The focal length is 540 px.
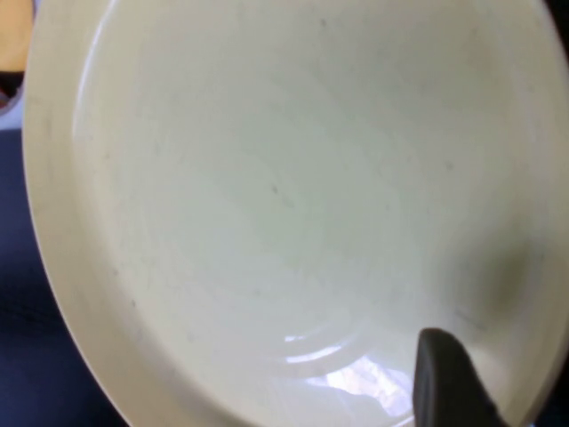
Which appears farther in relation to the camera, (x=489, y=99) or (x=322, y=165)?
(x=322, y=165)

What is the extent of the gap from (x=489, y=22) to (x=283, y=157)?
6.7 cm

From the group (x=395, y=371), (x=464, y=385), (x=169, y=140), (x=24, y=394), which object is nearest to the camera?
(x=464, y=385)

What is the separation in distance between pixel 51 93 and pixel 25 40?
0.81 inches

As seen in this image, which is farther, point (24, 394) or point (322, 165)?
point (24, 394)

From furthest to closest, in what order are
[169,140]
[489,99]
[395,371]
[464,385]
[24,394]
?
[24,394]
[169,140]
[395,371]
[489,99]
[464,385]

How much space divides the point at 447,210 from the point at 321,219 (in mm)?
38

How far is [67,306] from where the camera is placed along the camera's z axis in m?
0.213

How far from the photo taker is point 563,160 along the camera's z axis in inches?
4.64

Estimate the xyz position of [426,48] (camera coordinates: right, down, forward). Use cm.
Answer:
(3.5, -4.4, 13.4)

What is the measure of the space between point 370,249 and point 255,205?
42 mm

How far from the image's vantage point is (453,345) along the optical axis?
0.106 metres

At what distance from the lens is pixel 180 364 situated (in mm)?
208

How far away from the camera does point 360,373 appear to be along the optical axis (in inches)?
6.45

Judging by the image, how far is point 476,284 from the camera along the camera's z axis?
138 mm

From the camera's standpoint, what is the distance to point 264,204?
6.78 inches

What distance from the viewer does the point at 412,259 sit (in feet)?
0.481

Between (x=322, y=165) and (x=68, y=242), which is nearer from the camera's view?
(x=322, y=165)

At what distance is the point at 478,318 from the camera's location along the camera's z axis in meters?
0.138

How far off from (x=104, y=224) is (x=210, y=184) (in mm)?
60

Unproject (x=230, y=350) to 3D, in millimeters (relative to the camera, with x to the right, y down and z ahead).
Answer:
(-19, 45, 193)

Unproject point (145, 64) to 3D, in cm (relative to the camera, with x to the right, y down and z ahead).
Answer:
(-4.8, -5.6, 19.0)

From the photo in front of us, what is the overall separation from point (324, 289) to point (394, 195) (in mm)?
38
